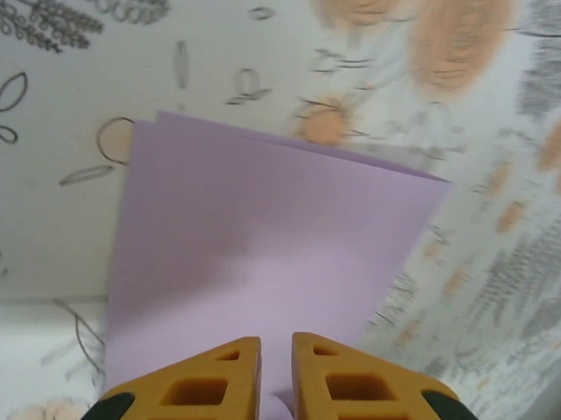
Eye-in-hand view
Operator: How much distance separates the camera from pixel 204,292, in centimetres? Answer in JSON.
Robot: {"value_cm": 10.1}
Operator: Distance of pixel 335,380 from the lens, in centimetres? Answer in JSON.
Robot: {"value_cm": 7.0}
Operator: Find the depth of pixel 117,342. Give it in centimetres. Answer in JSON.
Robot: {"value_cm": 9.3}
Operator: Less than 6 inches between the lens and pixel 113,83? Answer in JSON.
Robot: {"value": true}
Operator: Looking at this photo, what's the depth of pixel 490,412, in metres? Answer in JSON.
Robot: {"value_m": 0.423}
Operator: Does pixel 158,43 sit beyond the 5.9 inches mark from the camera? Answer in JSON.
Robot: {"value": false}
